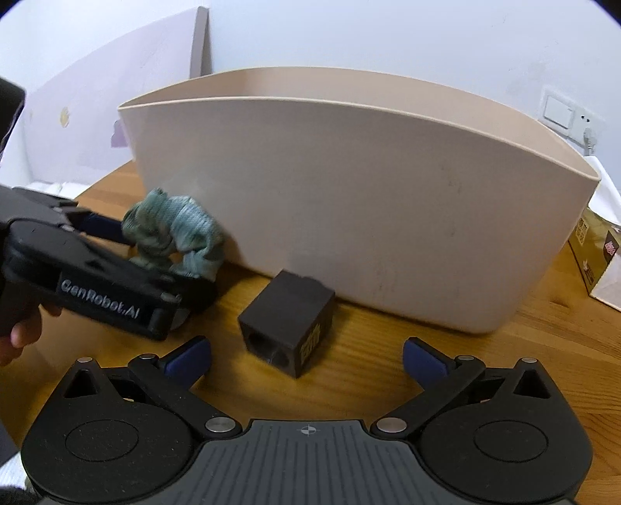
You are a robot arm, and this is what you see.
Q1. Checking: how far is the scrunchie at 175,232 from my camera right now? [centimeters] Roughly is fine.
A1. Close to 15 centimeters.

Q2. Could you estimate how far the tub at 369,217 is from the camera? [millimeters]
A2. That's 123 millimeters.

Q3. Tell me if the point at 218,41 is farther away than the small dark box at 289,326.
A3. yes

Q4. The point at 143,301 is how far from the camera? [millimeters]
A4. Roughly 113 millimeters from the viewpoint.

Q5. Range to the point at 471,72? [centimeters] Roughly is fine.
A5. 41 centimeters or so.

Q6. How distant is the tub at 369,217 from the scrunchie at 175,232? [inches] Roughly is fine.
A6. The distance is about 4 inches.

